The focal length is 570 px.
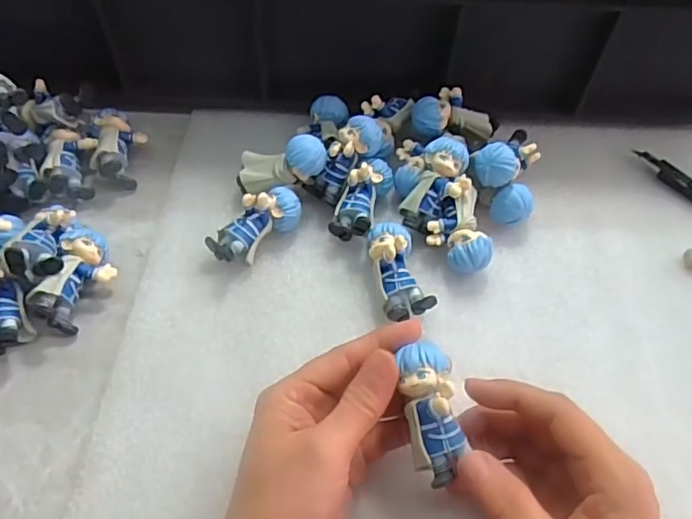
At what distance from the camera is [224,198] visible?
1.279 feet

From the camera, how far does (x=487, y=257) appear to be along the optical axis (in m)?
0.347

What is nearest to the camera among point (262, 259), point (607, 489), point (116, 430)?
point (607, 489)

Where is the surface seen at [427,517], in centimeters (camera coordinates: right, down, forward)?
(4.0, 12.6, 27.8)

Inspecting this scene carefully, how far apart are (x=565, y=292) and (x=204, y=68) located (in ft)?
1.023

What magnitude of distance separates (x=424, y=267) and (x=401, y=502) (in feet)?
0.471

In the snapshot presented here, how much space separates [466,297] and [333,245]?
3.58 inches

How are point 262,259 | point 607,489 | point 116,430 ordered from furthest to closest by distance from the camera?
point 262,259 > point 116,430 > point 607,489

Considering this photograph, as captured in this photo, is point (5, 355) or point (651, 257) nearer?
point (5, 355)

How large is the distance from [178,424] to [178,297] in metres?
0.078

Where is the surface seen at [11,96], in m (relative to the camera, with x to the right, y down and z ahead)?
(-0.200, -0.097, 0.340)

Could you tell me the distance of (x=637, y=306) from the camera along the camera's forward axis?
0.357 m

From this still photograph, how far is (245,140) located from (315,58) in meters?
0.088

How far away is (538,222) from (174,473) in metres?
0.276

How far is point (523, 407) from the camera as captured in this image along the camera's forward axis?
25.0cm

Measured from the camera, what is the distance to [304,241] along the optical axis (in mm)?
372

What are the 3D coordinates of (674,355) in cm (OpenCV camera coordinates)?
(19.4, 5.7, 33.8)

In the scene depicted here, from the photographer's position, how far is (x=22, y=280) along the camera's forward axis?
12.70 inches

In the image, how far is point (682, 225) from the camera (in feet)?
1.277

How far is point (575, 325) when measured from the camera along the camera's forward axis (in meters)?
0.344

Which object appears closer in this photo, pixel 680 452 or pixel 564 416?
pixel 564 416

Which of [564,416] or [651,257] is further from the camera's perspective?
[651,257]

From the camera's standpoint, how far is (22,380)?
31.6cm
